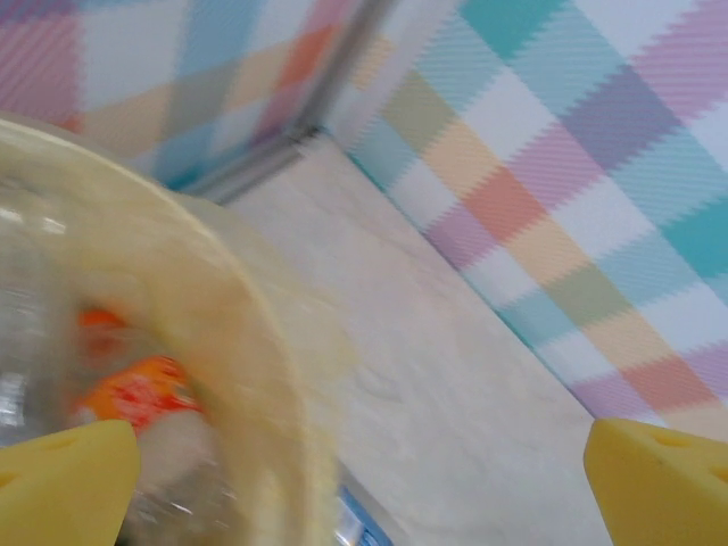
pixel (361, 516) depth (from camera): 0.411 metres.
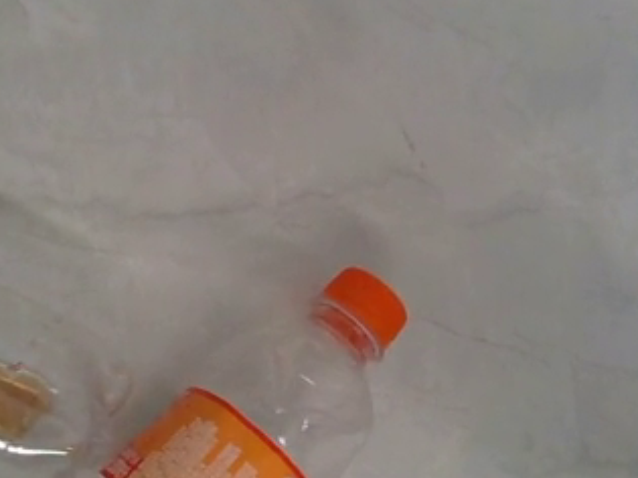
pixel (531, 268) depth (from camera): 0.358 metres.
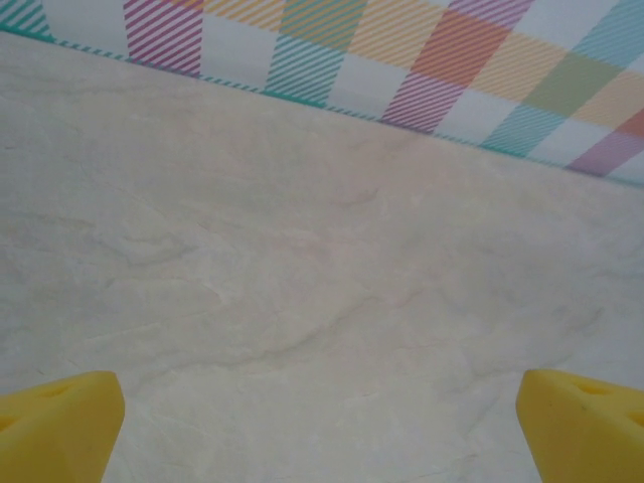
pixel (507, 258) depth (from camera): 0.526 metres.
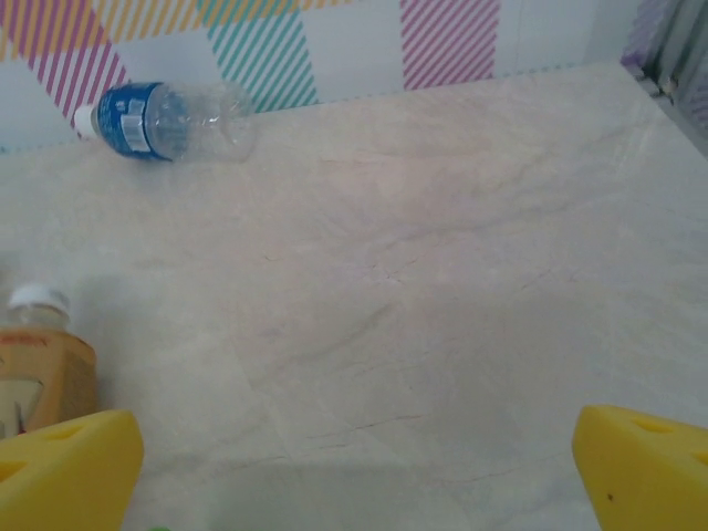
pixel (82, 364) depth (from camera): 0.232 metres.
